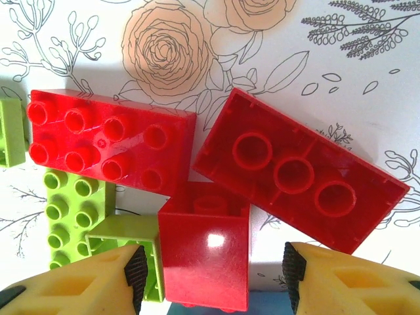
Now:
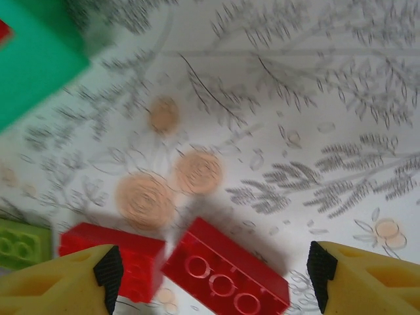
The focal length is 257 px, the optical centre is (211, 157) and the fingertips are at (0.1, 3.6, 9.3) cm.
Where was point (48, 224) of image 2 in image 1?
[13, 94]
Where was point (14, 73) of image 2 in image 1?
out of view
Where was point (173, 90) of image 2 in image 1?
out of view
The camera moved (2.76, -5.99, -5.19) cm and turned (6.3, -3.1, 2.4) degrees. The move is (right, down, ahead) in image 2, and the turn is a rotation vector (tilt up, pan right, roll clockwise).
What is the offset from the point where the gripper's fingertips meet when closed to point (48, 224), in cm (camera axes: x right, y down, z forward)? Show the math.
Match in image 1: (13, 94)
Lens distortion: small
Without the rotation = (13, 94) rotated by (-6.3, 3.1, -2.4) degrees = (36, 133)
Disparity in y = 133 − 224 = -91 px
Pixels from centre = 133 − 157 = -24 px
Depth = (focal length × move down − pixels from centre × move ahead) / disparity = (257 × (-5.99) − (-24) × (-5.19)) / (-91) = (-1539.43 − 124.56) / (-91) = -1663.99 / (-91) = 18.3 cm
Right of the camera ≈ -11.9 cm
Down from the camera ≈ 4.8 cm
Offset = (right, down, depth) − fingertips = (-11.9, 4.8, 18.3) − (0.1, 3.6, 9.3) = (-12.0, 1.2, 9.0) cm
Is that point where the fingertips would close? no
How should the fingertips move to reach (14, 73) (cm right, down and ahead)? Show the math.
Match in image 1: out of view, so can't triangulate
Depth ≈ 11.8 cm
Right of the camera ≈ -9.2 cm
Down from the camera ≈ -3.9 cm
Offset = (right, down, depth) − fingertips = (-9.2, -3.9, 11.8) − (0.1, 3.6, 9.3) = (-9.3, -7.5, 2.5) cm
Is that point where the fingertips would close? no
